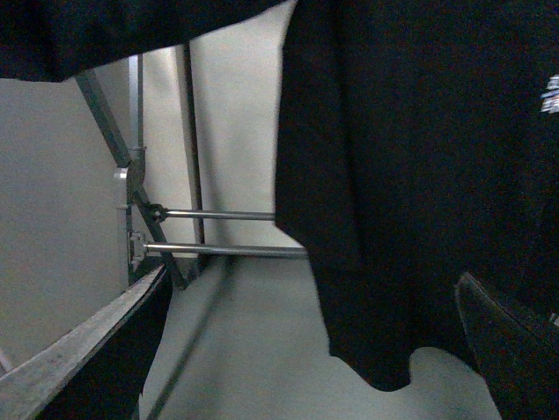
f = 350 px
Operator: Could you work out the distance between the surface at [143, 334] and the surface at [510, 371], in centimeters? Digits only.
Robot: 8.5
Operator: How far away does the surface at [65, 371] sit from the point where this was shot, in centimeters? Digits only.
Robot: 6.1
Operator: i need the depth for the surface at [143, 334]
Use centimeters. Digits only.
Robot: 8.1
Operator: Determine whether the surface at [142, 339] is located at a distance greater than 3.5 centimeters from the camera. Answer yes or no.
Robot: yes
